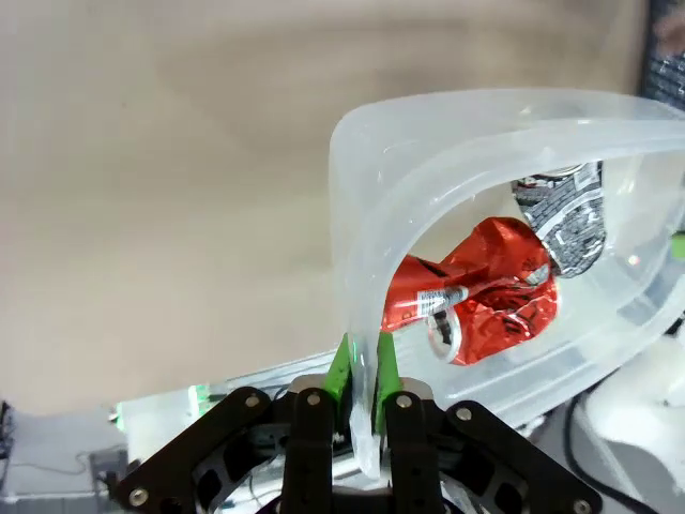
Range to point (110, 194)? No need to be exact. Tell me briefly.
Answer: Roughly 259 millimeters.
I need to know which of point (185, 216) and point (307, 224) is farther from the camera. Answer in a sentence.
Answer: That would be point (307, 224).
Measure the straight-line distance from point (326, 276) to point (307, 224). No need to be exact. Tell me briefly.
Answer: Estimated: 69 millimeters.
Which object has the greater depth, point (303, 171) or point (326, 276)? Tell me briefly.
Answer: Point (326, 276).
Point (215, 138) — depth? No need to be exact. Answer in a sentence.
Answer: It's 279 millimeters away.
